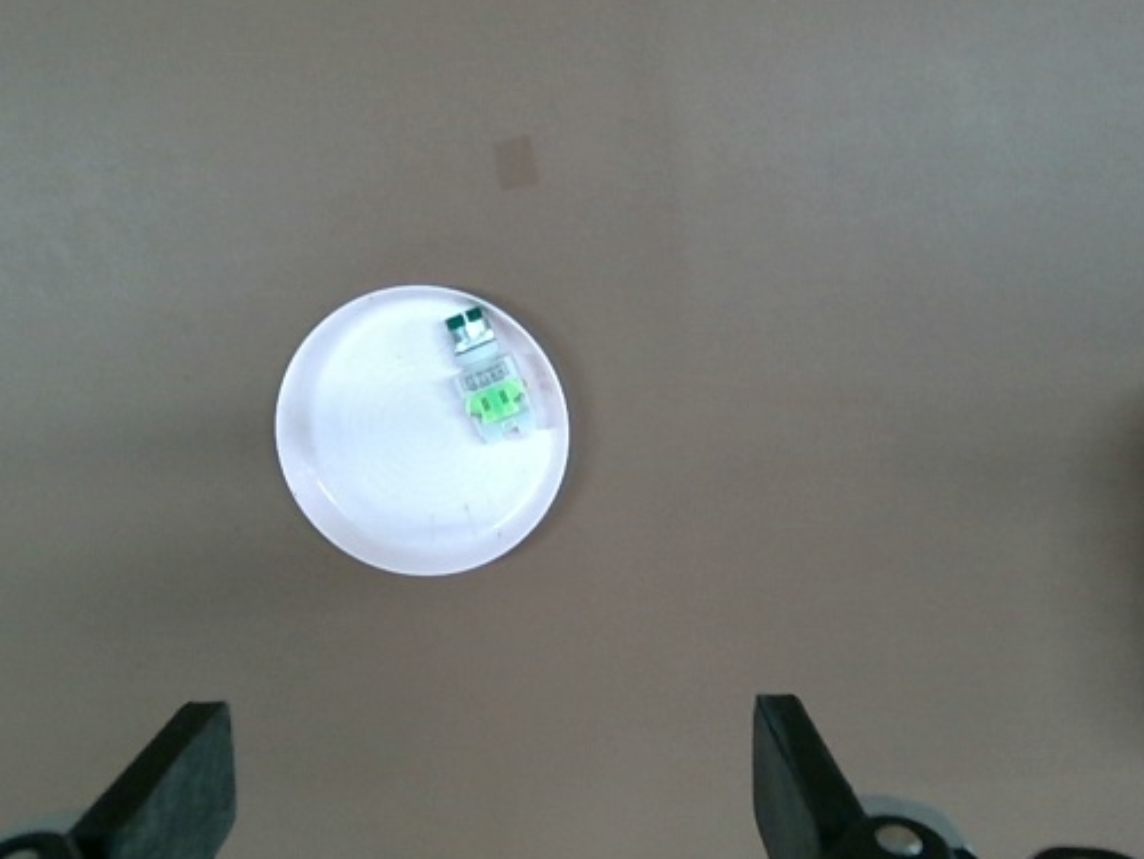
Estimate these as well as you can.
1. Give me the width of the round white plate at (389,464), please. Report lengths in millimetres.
roughly 184 millimetres
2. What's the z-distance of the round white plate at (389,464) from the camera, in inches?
Its depth is about 22.6 inches.
